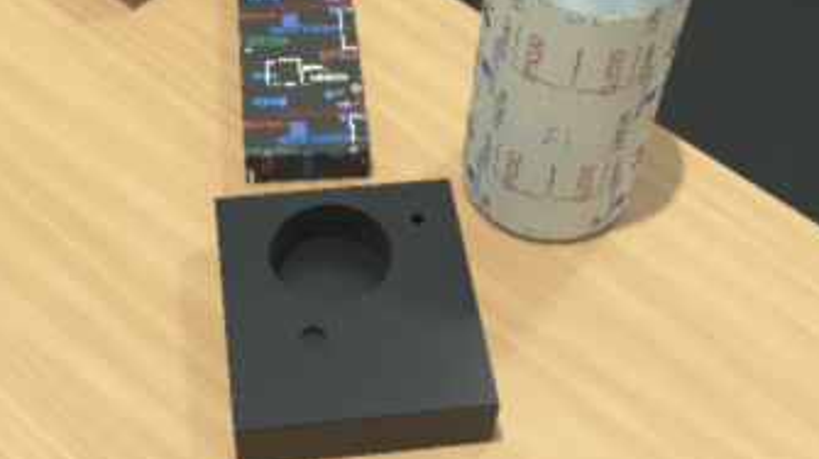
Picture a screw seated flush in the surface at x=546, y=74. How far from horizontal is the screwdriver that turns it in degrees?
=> 0°
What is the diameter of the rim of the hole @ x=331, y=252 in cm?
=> 4.3 centimeters
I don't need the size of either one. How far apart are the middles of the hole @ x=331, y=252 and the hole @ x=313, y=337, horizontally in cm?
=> 3.5 centimeters
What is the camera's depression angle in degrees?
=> 53°
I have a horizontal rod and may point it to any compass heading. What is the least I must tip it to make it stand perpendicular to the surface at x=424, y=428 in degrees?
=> 0°
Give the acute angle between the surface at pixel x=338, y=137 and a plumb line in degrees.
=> 89°
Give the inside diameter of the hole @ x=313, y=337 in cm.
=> 0.9 centimeters
